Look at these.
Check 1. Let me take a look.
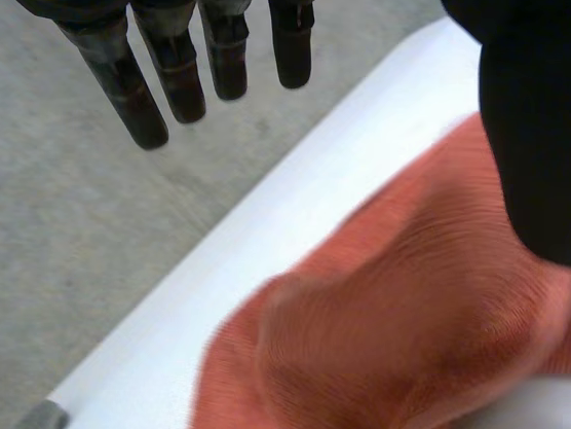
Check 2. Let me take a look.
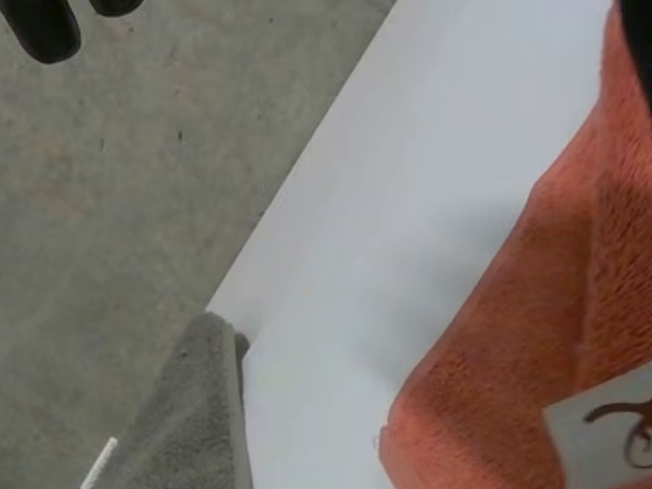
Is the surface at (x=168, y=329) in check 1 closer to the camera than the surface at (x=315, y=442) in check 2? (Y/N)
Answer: N
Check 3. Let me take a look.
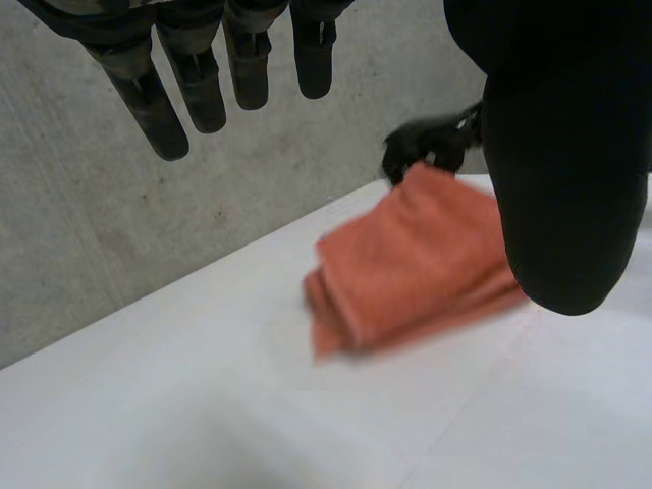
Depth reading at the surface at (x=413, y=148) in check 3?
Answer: 48.2 cm
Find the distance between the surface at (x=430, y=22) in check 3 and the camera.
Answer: 107.5 cm
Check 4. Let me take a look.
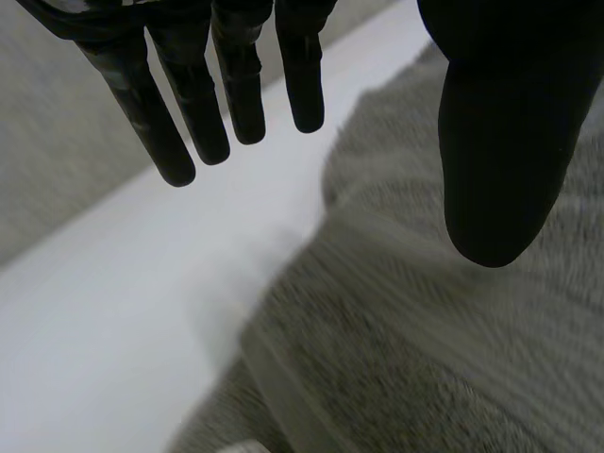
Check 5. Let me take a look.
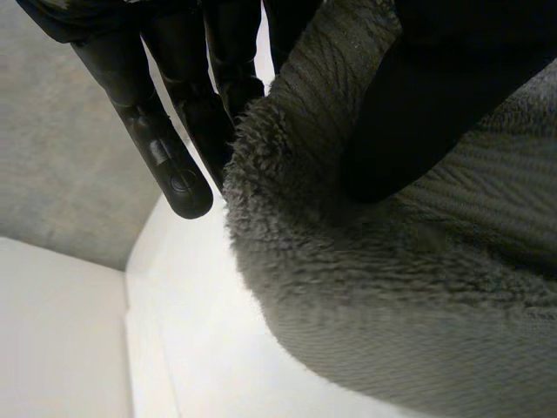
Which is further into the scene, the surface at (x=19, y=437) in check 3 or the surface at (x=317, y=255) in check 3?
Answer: the surface at (x=317, y=255) in check 3
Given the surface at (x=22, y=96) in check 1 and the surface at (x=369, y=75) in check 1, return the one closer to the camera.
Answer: the surface at (x=22, y=96) in check 1
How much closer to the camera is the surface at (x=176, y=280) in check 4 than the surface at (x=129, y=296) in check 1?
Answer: 35.4 cm
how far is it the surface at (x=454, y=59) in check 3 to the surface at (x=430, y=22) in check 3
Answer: 14.8 cm
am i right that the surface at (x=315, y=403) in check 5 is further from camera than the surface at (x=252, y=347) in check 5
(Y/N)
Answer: N
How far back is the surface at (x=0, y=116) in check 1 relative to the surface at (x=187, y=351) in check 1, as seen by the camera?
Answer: 16.2 cm
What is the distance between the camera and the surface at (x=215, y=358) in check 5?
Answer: 27.9 cm
